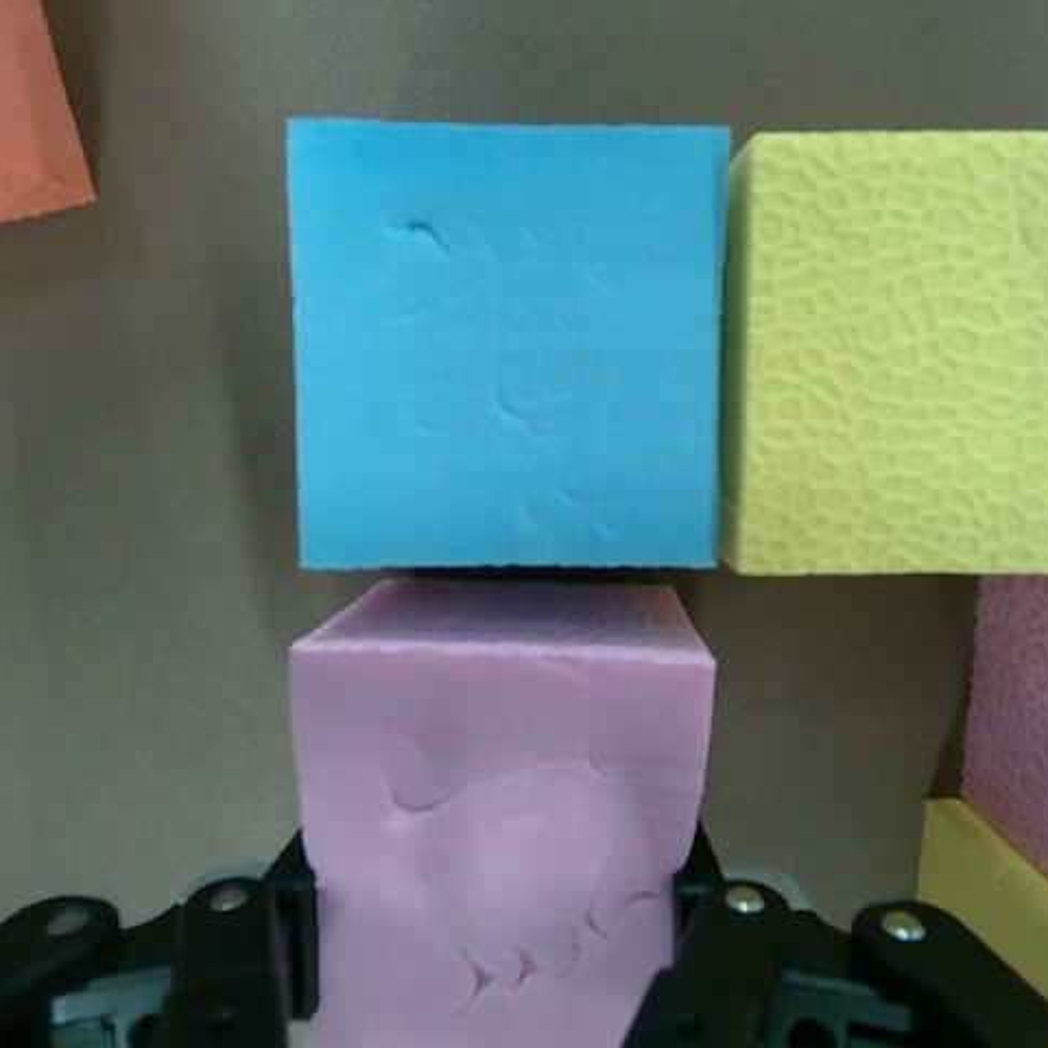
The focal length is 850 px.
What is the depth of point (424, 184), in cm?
10.9
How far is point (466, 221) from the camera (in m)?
0.11
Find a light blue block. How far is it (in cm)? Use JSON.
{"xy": [503, 337], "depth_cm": 11.2}
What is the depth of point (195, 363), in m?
0.17
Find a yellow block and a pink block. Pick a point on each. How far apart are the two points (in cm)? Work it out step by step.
Yellow block: pixel (959, 350), depth ≈ 11.2 cm
Pink block: pixel (503, 822), depth ≈ 12.0 cm
Difference in the image plane ≈ 9.0 cm
Depth difference = 12.0 − 11.2 = 0.8 cm
Total distance = √(difference in the image plane² + depth difference²) = √(9.0² + 0.8²) = 9.0 cm
